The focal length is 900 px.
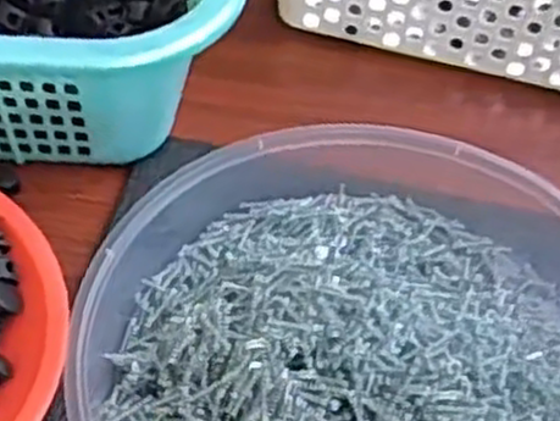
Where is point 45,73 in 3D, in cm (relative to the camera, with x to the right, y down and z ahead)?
(-9.8, -5.6, 37.6)

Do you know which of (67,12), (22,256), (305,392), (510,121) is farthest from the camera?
(510,121)

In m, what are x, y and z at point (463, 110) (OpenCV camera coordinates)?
(0.096, -0.051, 0.494)

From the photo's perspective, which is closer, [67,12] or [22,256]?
[22,256]

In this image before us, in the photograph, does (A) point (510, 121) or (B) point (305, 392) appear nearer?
(B) point (305, 392)

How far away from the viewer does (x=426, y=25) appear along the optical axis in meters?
0.49

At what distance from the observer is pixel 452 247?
0.41 m

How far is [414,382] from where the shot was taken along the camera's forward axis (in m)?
0.33

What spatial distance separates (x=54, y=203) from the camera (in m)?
0.43

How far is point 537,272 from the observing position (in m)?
0.42

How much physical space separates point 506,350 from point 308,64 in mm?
216

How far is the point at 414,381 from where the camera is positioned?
1.083 ft

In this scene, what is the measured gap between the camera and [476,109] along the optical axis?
19.42 inches

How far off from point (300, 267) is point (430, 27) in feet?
0.64

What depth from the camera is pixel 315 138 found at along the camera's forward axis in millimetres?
419

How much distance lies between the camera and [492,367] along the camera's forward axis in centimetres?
35.1

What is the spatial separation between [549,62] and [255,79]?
153 millimetres

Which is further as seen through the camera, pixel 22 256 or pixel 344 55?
pixel 344 55

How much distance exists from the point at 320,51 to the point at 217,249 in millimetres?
162

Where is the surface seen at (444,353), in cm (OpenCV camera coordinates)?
(6.2, 5.5, 34.4)

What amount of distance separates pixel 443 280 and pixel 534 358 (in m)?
0.05

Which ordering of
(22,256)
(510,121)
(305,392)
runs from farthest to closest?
(510,121) > (22,256) > (305,392)

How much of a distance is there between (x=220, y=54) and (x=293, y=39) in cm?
4.2
